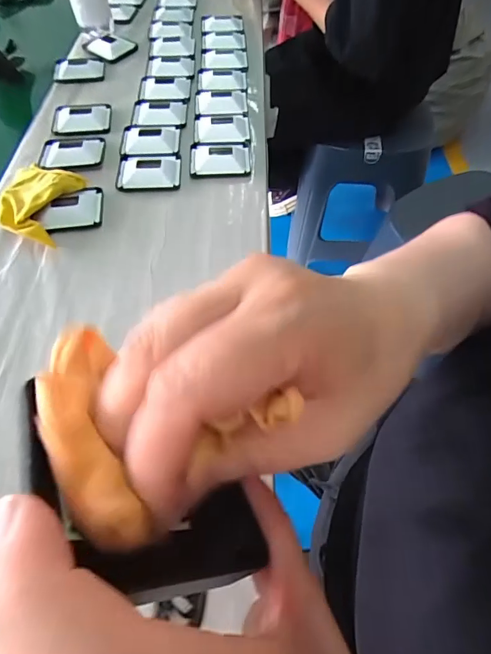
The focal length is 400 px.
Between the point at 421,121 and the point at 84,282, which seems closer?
the point at 84,282

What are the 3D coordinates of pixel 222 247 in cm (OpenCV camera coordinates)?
(-2.7, -9.5, 48.1)

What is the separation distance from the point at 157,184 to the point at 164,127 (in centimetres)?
11.3

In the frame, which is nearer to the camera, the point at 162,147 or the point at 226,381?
the point at 226,381

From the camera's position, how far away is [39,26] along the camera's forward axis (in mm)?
885

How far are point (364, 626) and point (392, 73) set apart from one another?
1.632m

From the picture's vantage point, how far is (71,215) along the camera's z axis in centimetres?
46.3

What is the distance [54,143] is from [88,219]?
15.8cm

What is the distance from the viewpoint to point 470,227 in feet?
0.872

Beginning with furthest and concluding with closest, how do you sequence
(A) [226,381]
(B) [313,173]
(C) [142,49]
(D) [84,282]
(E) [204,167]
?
1. (B) [313,173]
2. (C) [142,49]
3. (E) [204,167]
4. (D) [84,282]
5. (A) [226,381]

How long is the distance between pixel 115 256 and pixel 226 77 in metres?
0.369

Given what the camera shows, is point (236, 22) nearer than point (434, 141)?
Yes

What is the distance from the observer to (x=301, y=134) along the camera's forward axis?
127.8cm

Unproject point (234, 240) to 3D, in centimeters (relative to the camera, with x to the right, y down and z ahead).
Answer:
(-1.4, -10.6, 48.9)

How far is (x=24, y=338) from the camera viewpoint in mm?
388

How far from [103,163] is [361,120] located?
1281mm

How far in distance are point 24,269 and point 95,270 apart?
0.072 meters

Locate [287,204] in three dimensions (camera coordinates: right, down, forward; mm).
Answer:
(135, -398, 1290)

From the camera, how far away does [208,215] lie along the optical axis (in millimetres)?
498

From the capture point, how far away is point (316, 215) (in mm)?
1186

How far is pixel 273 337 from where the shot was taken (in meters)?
0.107

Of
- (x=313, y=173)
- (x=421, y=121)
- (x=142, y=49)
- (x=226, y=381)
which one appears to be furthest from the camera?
(x=421, y=121)

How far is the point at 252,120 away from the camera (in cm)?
58.5
